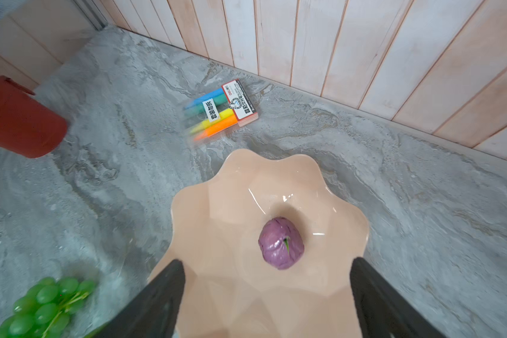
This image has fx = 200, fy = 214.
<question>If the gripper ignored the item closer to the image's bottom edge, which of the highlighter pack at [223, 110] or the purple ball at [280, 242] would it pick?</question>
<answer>the highlighter pack</answer>
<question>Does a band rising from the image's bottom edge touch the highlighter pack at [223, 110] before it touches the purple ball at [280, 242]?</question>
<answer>no</answer>
